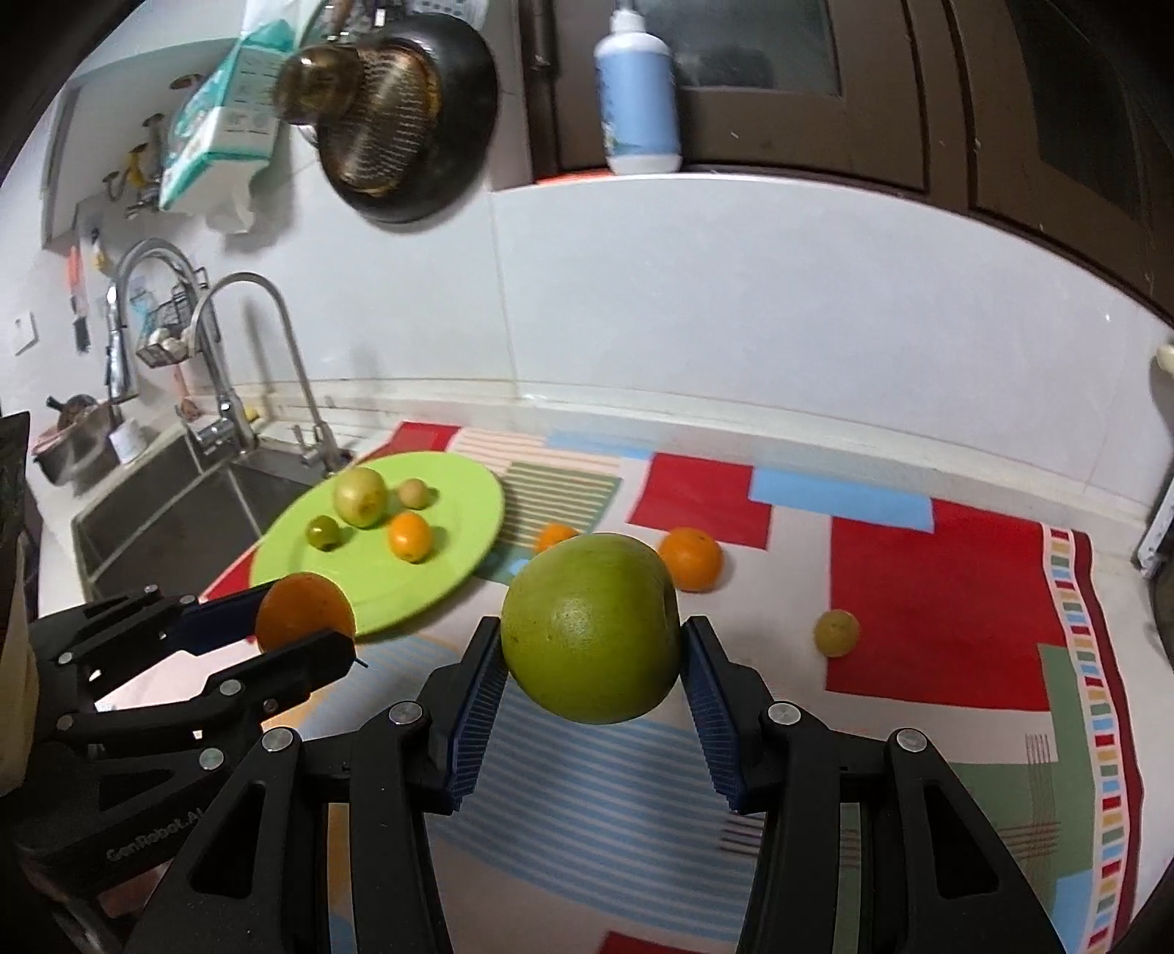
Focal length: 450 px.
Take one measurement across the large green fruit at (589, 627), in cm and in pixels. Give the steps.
True size: about 4.6 cm
Edges: (582, 536), (598, 723)
Size in pixels = sqrt((598 - 582)^2 + (723 - 536)^2) = 188 px
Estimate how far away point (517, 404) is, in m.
0.430
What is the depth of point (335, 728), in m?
0.204
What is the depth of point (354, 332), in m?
0.471
